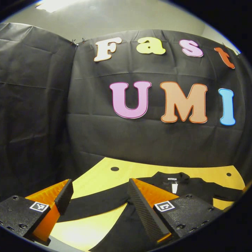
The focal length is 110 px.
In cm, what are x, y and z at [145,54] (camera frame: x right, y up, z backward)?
(19.2, 61.9, -68.9)

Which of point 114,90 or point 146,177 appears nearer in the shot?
point 146,177

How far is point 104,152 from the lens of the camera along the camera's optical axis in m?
0.83

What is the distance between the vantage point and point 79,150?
889 mm

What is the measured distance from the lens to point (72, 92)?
872mm

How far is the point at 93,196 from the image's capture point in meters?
0.36

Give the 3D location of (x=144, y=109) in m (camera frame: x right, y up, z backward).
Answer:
(0.128, 0.122, -0.731)

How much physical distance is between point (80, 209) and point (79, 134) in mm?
712

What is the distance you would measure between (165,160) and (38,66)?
1198 millimetres

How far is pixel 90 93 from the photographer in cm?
84.1

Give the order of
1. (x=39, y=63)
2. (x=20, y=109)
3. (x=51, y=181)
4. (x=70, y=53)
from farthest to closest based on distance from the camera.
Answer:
(x=70, y=53)
(x=51, y=181)
(x=39, y=63)
(x=20, y=109)

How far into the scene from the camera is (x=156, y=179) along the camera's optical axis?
0.48 meters

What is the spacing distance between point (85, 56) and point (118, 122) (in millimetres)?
836

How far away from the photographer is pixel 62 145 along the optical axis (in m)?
0.81

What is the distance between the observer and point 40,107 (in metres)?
0.58

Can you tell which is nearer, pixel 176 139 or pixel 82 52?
pixel 176 139

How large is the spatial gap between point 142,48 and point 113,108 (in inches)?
25.07
